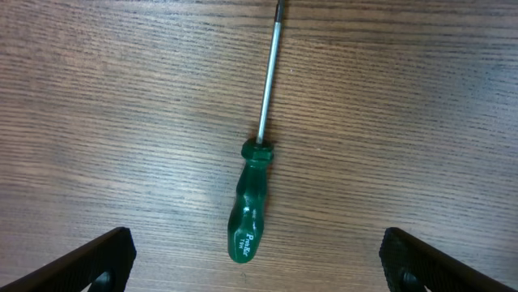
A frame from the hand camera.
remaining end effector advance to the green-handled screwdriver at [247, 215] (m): 0.03
